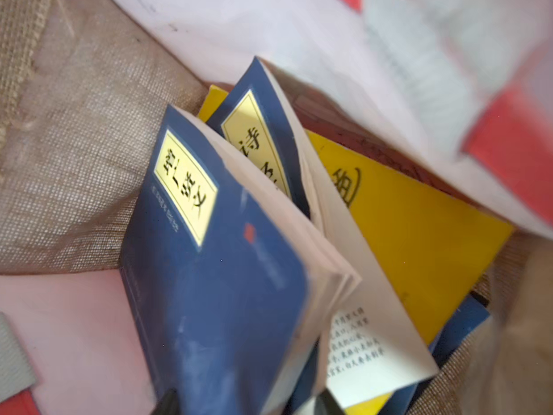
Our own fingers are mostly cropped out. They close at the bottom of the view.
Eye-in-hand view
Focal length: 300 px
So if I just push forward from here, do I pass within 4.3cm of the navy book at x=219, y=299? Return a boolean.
True

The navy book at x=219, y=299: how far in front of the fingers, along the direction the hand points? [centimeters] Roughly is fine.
3

